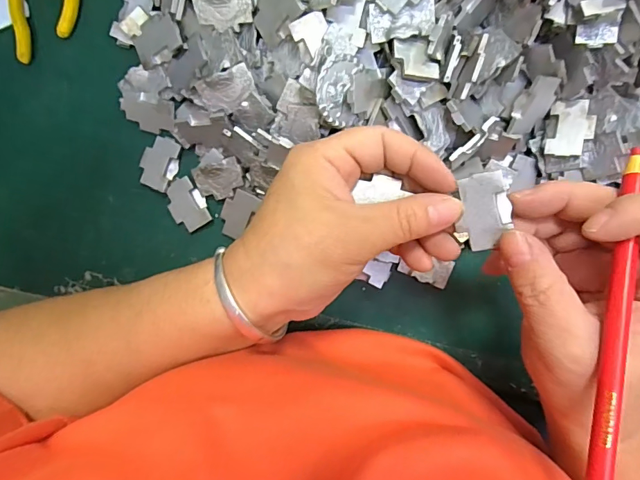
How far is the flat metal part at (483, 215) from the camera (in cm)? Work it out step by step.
Endpoints: (483, 172), (483, 251)
Real size ≈ 3.7 cm
Size in pixels = 251 - 172 = 79 px
Focal length ≈ 420 px
Depth = focal length × real size / size in pixels = 420 × 3.7 / 79 = 19.7 cm
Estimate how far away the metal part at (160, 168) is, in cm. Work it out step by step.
Endpoints: (170, 138), (149, 187)
Real size ≈ 3.7 cm
Size in pixels = √((170 - 149)² + (187 - 138)²) = 53 px
Depth = focal length × real size / size in pixels = 420 × 3.7 / 53 = 29.3 cm
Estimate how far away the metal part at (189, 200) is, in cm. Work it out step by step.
Endpoints: (172, 181), (201, 227)
Real size ≈ 3.7 cm
Size in pixels = √((201 - 172)² + (227 - 181)²) = 54 px
Depth = focal length × real size / size in pixels = 420 × 3.7 / 54 = 28.8 cm
